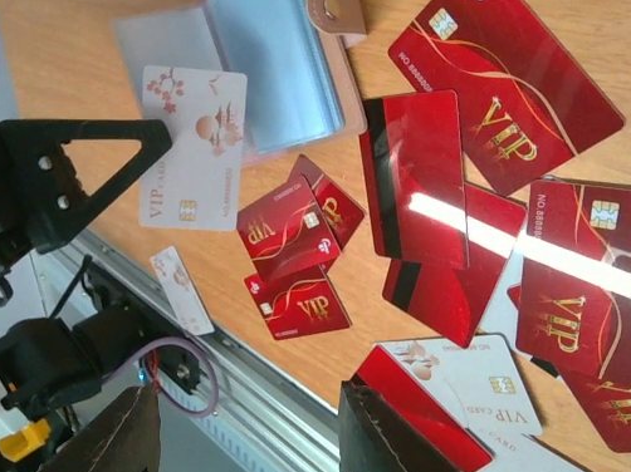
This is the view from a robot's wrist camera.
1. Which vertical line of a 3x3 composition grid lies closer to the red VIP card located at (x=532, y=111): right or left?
Right.
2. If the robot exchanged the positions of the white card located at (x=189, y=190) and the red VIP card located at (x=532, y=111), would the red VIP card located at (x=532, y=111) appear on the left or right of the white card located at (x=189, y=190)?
Left.
